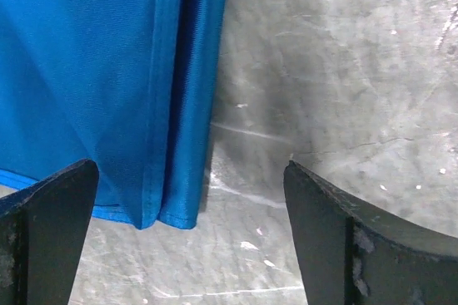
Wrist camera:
The distance from the fingertips to the cloth near column 37, row 26 is 8.8cm.
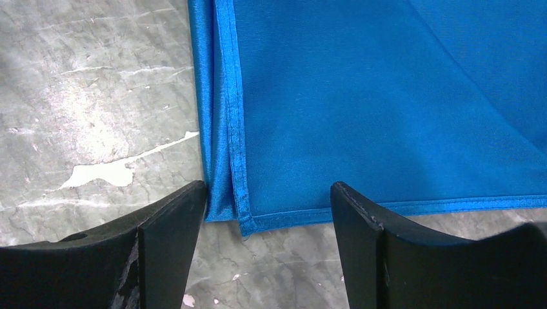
The distance from the fingertips to the bright blue cloth napkin near column 378, row 94 is 8.7cm.
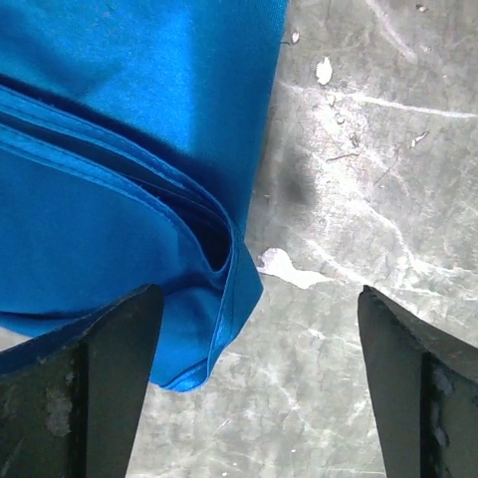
The distance from the fingertips to the cloth near column 61, row 115 is 8.8cm.
